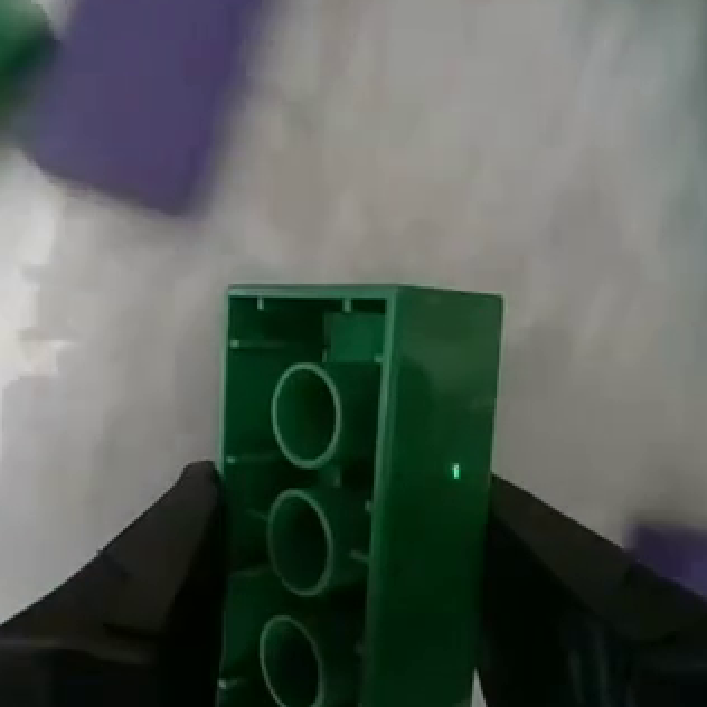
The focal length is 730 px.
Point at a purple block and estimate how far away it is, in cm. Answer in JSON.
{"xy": [124, 135], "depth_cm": 9.8}
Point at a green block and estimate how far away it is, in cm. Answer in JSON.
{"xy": [363, 363], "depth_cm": 8.4}
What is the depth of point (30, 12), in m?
0.090
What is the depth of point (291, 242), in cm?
11.4
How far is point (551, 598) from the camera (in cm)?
7.0
